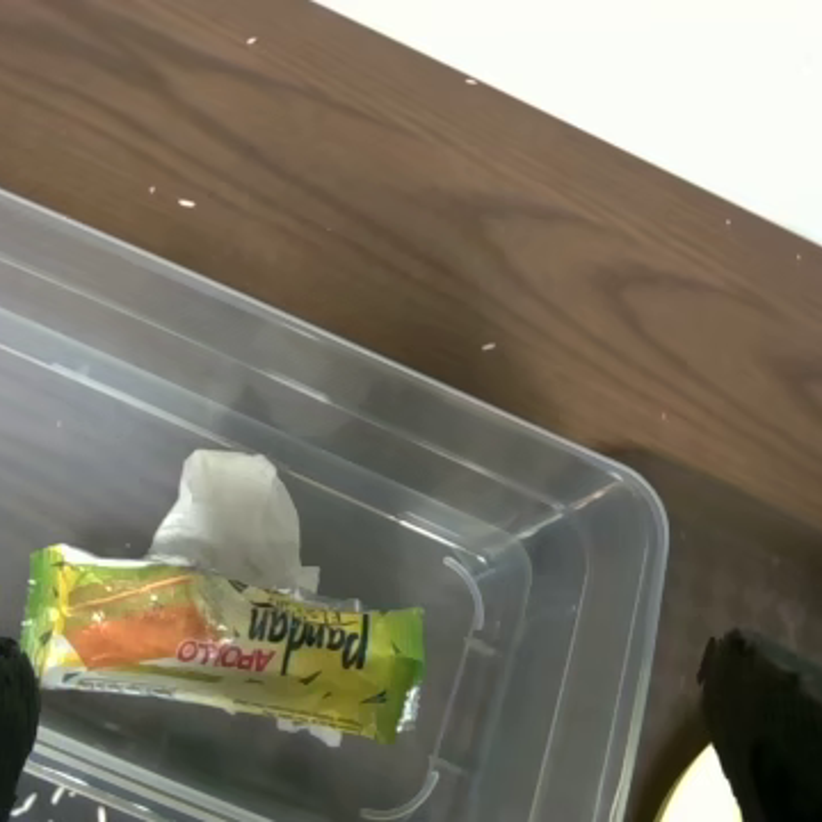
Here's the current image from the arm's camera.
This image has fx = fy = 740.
The camera is separated from the green-and-orange wrapper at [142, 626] by 0.242 metres.
To center on the green-and-orange wrapper, the arm must translate left.
